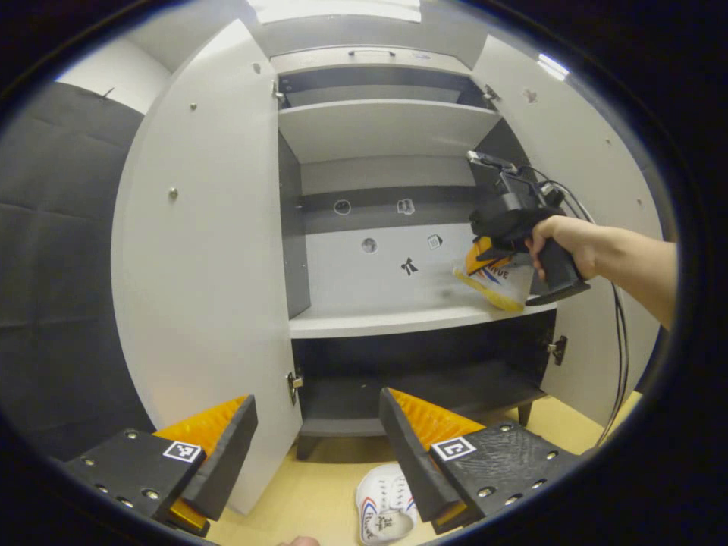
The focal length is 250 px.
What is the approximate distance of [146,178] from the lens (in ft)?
0.31

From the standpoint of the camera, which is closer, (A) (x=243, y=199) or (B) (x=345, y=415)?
(A) (x=243, y=199)

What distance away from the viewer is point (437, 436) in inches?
3.38

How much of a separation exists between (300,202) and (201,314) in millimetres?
510

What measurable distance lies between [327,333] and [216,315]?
7.50 inches

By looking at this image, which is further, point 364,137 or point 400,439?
point 364,137

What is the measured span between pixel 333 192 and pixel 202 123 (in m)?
0.48

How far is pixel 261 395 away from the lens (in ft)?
0.77

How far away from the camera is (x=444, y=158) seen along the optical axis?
63.7 cm

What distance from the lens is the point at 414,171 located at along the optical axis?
2.072ft

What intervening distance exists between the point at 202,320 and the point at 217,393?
0.249 feet

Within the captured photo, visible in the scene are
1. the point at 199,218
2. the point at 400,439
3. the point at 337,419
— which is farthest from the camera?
the point at 337,419

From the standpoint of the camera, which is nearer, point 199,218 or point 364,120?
point 199,218

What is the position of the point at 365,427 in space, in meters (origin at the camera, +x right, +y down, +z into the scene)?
(0.019, 0.305, 0.347)

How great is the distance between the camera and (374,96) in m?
0.56

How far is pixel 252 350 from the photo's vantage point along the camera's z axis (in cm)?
23.2

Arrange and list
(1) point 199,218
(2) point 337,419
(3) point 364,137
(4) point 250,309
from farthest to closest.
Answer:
(3) point 364,137 → (2) point 337,419 → (4) point 250,309 → (1) point 199,218

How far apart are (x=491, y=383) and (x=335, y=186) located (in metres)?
0.68

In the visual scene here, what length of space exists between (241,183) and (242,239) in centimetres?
7.8

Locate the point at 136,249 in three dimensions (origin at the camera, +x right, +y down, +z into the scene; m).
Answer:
(-0.125, -0.016, 0.090)

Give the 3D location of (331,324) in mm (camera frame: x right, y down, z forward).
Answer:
(-49, 93, 373)

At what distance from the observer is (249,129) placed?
0.831 feet

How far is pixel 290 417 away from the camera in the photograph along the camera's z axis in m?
0.31
